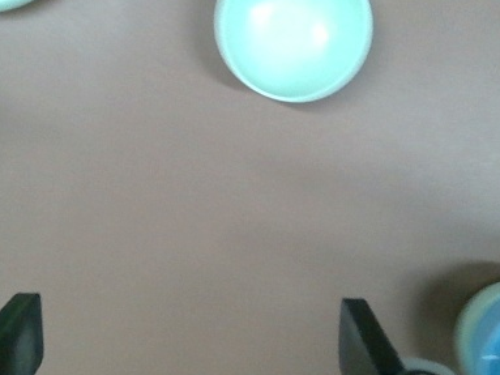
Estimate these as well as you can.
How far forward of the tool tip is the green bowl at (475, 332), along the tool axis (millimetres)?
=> 293 mm
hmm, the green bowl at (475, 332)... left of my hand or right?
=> right
